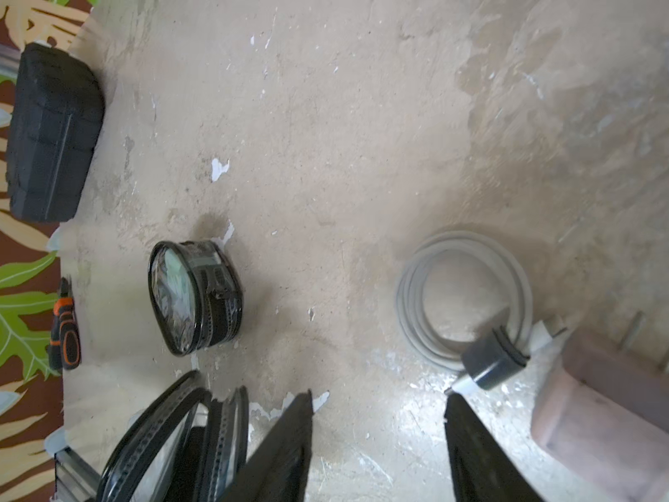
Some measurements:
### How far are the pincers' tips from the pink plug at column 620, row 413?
0.086 m

